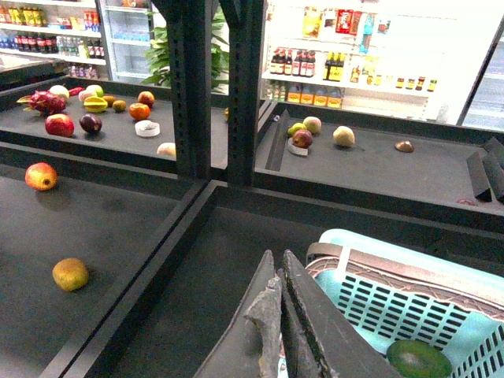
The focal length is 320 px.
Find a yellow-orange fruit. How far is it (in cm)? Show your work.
Position in the image: (69, 274)
Edge pixels: (63, 259), (78, 289)
Size in the image = √((78 - 63)² + (289 - 259)²) = 34 px
Physical size ≈ 6.9 cm
Distance from the camera = focal length × physical size / size in the image = 320 × 6.9 / 34 = 64.9 cm
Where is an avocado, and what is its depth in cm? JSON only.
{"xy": [417, 358], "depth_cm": 48.4}
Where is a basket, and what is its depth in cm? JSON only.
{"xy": [409, 316], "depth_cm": 50.5}
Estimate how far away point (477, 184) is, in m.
1.07
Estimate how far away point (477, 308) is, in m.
0.28
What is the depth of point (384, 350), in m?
0.54
